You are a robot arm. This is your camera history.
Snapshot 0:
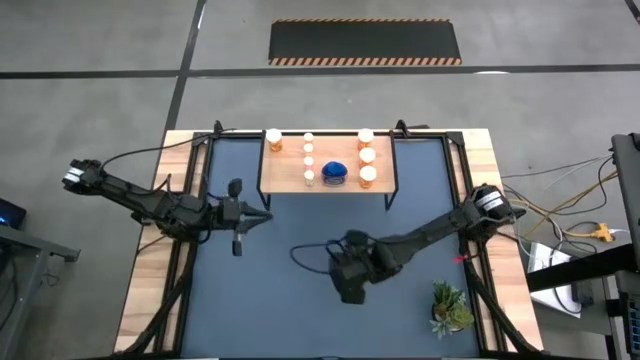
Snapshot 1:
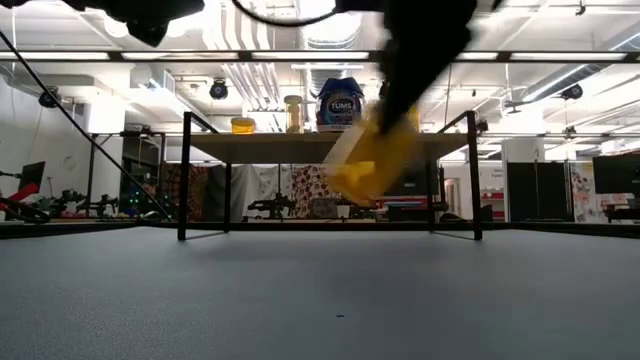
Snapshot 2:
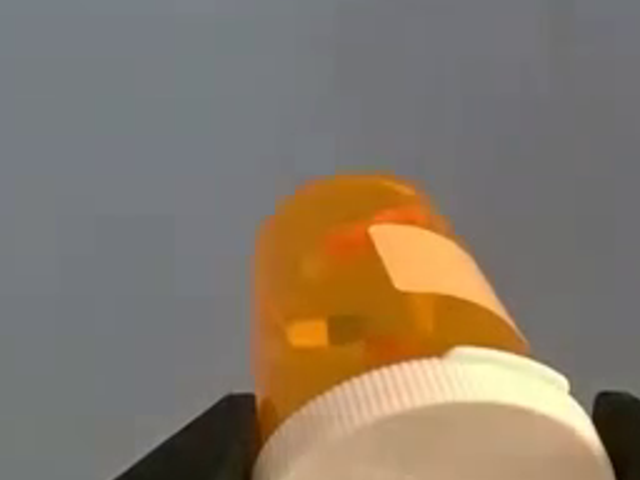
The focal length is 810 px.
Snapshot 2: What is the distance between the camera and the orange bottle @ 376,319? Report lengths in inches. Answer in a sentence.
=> Judging by eye, the orange bottle @ 376,319 is 4.0 in from the camera.
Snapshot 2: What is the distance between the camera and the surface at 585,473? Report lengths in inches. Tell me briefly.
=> The surface at 585,473 sits 3.5 in from the camera.
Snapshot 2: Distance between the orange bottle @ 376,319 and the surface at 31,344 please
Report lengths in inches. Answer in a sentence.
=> The 3D distance between the orange bottle @ 376,319 and the surface at 31,344 comes to 4.7 in.
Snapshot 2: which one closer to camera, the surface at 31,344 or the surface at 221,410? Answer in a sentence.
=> Between the surface at 31,344 and the surface at 221,410, the one more in the foreground is the surface at 221,410.
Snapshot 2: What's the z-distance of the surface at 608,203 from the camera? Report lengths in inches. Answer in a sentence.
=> The range from the camera to the surface at 608,203 is 8.1 in.
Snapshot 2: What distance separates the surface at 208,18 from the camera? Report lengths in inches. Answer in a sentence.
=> Relative to the camera, the surface at 208,18 sits at a depth of 8.1 in.
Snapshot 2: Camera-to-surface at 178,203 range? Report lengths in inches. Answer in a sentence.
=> From where the picture was taken, the surface at 178,203 is about 7.9 in away.
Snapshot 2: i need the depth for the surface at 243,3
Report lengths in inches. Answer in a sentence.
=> The camera is separated from the surface at 243,3 by 8.1 in.
